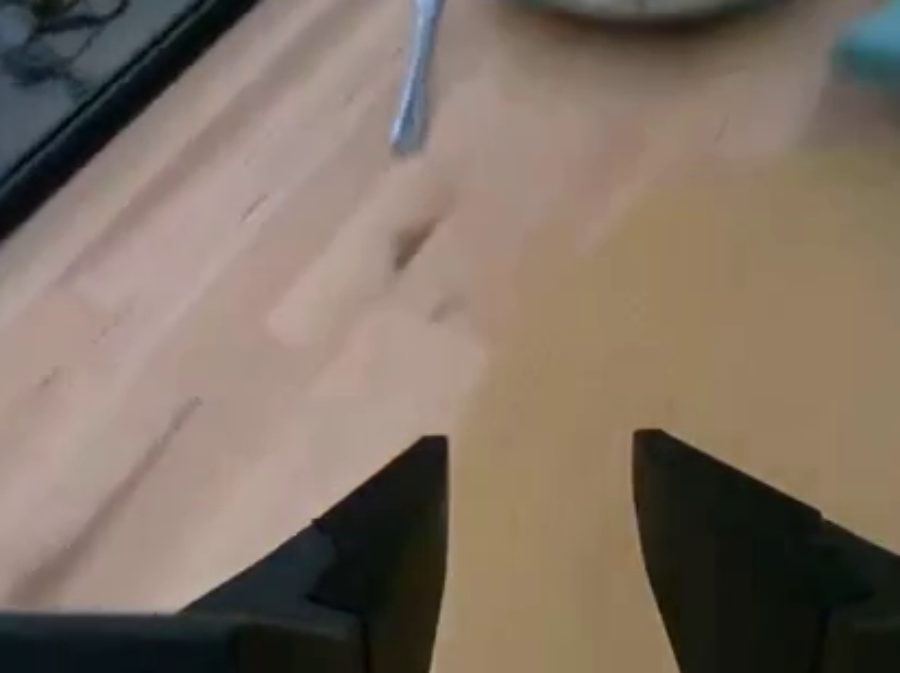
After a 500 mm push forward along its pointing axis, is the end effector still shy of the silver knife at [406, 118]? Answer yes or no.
No
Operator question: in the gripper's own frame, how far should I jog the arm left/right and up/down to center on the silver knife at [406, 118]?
The gripper should go 5.0 cm left and 3.9 cm up.
